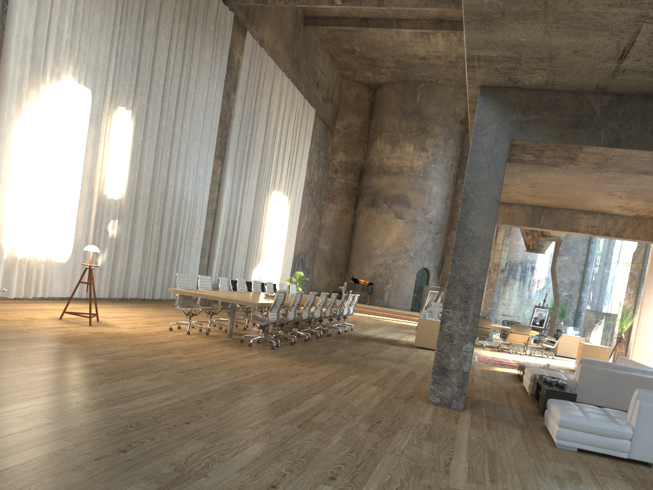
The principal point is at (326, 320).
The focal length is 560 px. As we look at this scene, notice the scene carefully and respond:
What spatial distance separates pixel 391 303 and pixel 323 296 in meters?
16.3

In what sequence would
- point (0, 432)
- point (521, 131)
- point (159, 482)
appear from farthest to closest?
point (521, 131), point (0, 432), point (159, 482)

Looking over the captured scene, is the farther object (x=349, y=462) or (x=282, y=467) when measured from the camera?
(x=349, y=462)

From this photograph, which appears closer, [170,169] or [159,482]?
[159,482]

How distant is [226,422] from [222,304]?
23.3ft

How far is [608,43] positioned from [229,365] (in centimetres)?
546

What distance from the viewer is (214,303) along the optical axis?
17.9 m

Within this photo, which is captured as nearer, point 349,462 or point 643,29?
point 349,462

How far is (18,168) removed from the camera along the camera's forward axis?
10253 millimetres

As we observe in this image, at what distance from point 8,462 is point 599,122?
655cm

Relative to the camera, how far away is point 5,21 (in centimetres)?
963

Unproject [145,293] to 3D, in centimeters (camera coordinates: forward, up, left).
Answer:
(1473, 71, 477)

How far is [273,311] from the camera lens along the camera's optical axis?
31.7 ft

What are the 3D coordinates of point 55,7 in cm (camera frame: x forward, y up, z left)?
(1039, 580, 503)

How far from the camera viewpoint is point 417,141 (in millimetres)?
27628

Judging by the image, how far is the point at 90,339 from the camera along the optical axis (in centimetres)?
780

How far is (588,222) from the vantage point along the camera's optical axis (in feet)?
44.0

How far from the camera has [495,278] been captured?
19.8m

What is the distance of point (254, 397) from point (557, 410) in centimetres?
315

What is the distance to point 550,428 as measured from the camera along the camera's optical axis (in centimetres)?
609

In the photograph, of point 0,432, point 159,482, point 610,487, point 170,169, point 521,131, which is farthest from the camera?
point 170,169

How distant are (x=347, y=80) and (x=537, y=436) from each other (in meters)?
26.5

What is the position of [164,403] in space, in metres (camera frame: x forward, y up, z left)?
(5.05, -0.74, 1.46)
